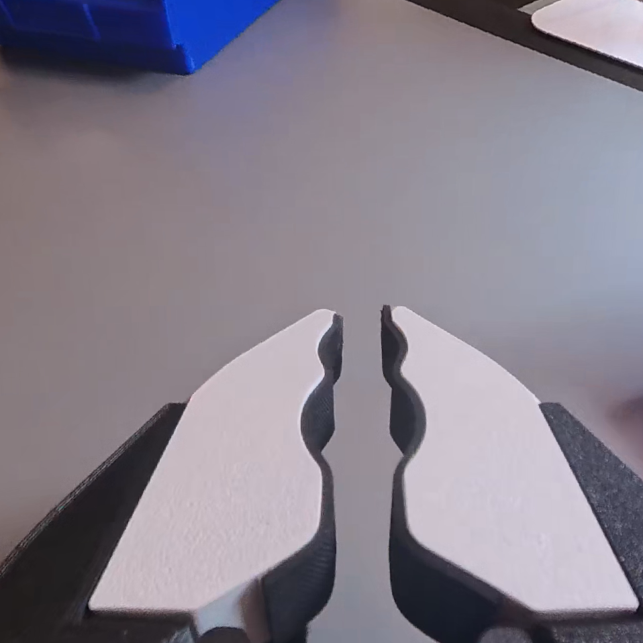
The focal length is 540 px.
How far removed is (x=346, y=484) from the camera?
0.190 m

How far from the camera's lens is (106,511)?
0.077 m

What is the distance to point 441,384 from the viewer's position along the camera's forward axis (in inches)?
3.86

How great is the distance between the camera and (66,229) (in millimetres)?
304

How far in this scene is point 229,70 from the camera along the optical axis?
41.2 cm

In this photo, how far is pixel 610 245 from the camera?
0.255 metres

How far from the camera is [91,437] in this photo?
0.704 feet

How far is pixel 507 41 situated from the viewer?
40.5cm

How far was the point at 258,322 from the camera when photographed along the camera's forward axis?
24.5 cm
